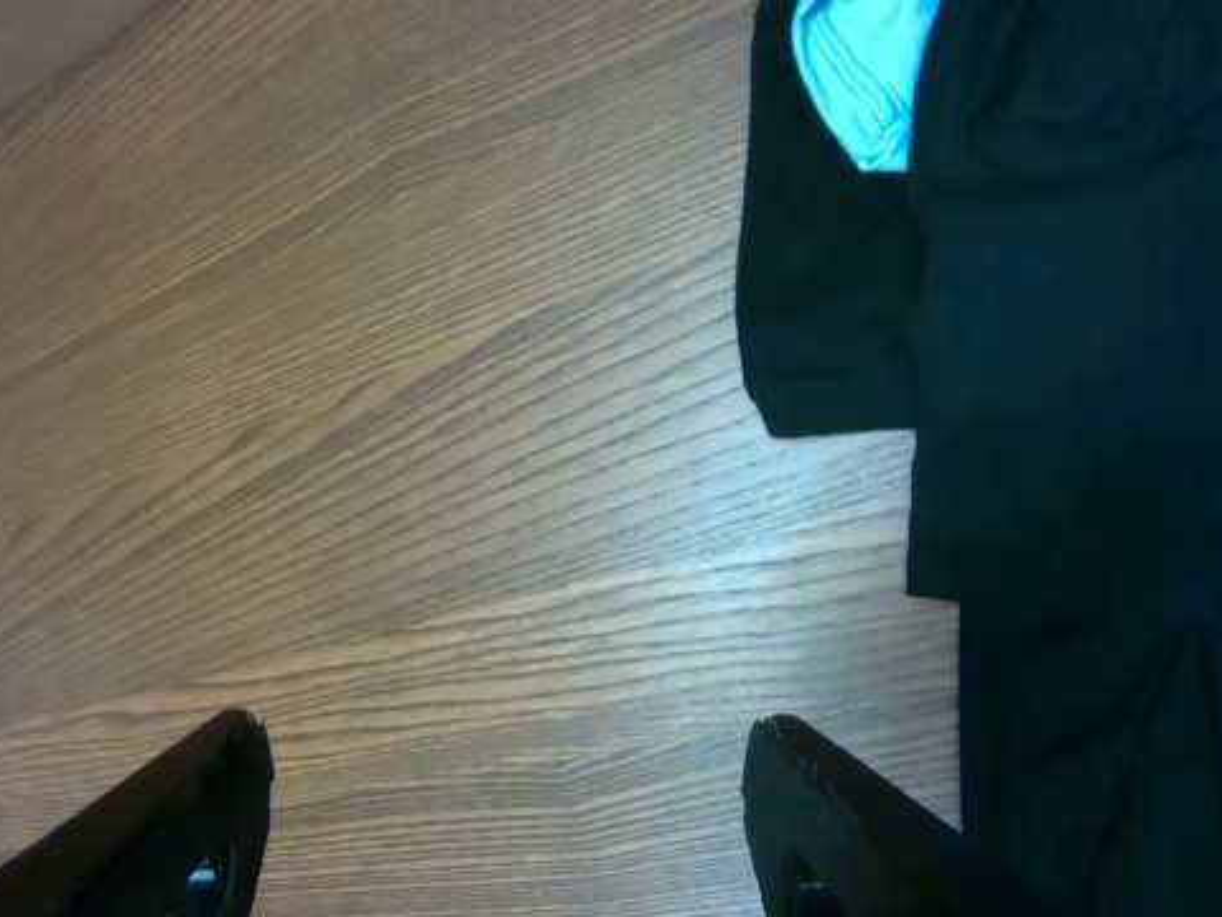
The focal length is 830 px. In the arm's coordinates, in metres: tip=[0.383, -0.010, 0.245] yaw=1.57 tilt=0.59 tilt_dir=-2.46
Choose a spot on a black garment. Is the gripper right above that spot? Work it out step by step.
Black garment: at (1108, 309)
Spot straight below the gripper: (755, 556)
Error right in the picture ≈ 0.112 m
Error up in the picture ≈ 0.086 m
Picture right, in the arm's axes = (cos(yaw), sin(yaw)) = (cos(1.57), sin(1.57)) = (0.001, 1.000)
Picture up, in the arm's axes = (-sin(yaw), cos(yaw)) = (-1.000, 0.001)
Move = error right × picture right + error up × picture up = 0.112 × (0.001, 1.000) + 0.086 × (-1.000, 0.001) = (-0.086, 0.112) m
Goal = tip + move = (0.383, -0.010) + (-0.086, 0.112) = (0.297, 0.102) m
Distance to move = √((-0.086)² + 0.112²) = 0.141 m
Lined up (within 0.02 m)? 0.141 ≥ 0.02, so no
